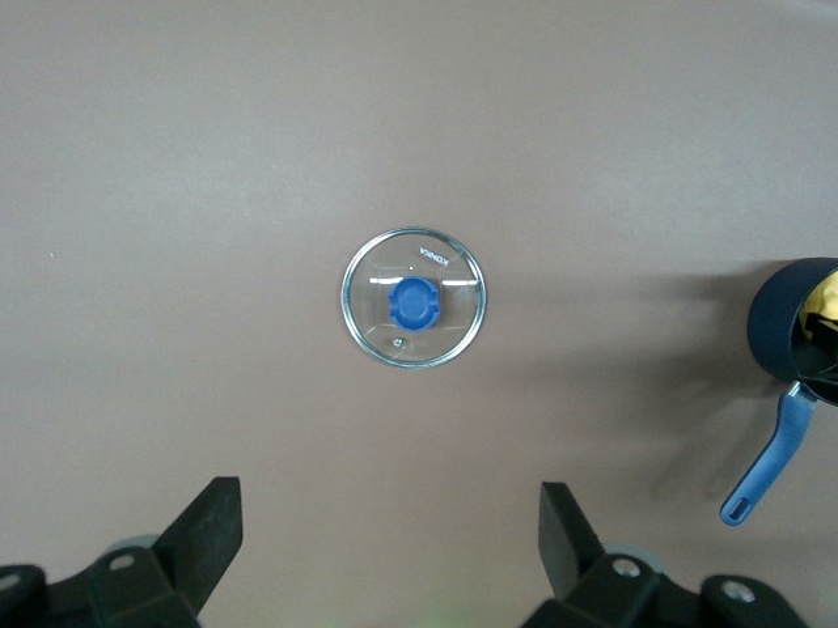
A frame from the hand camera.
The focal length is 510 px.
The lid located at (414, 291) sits 16.0 in from the gripper's fingertips.
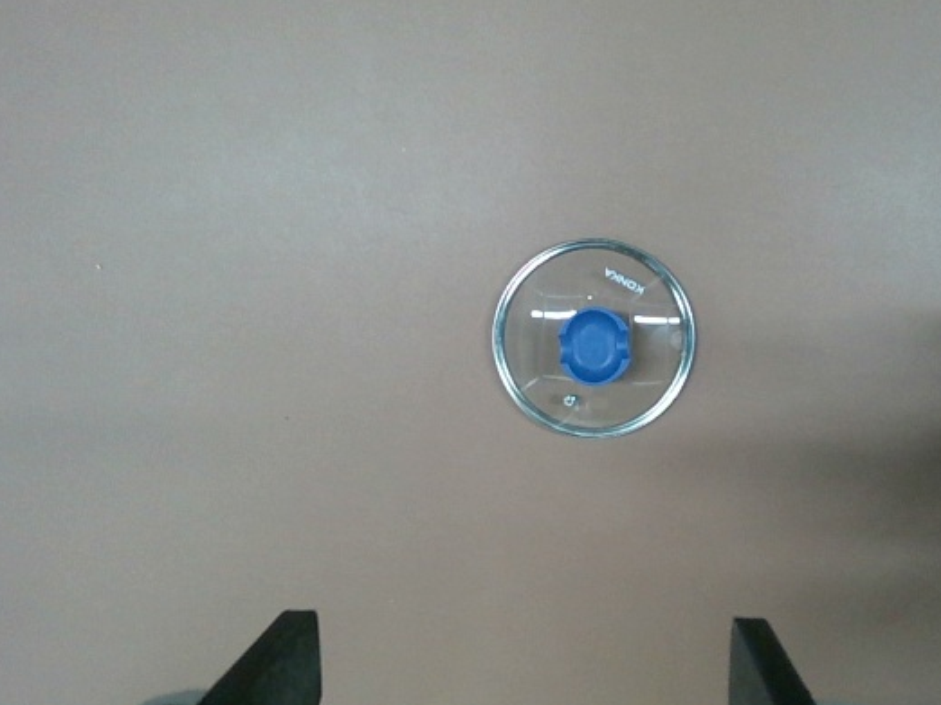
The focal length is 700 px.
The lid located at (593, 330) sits 15.9 in from the gripper's fingertips.
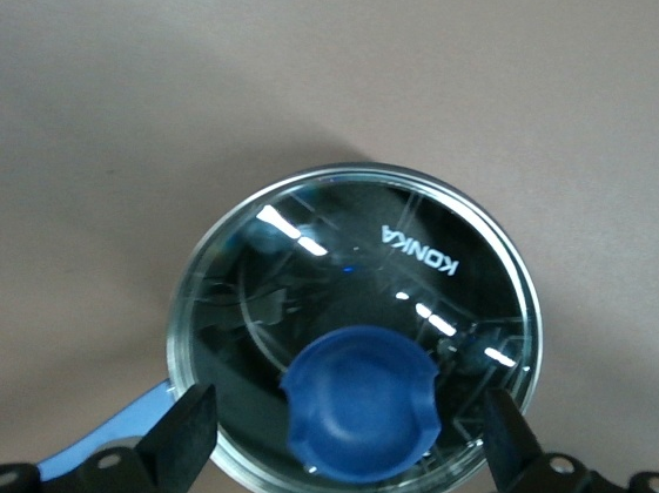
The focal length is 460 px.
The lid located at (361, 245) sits 2.8 in from the gripper's fingertips.
